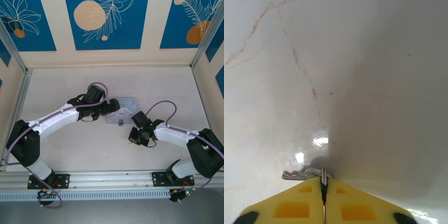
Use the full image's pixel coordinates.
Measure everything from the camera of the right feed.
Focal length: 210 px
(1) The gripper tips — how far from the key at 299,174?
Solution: ~0.7 in
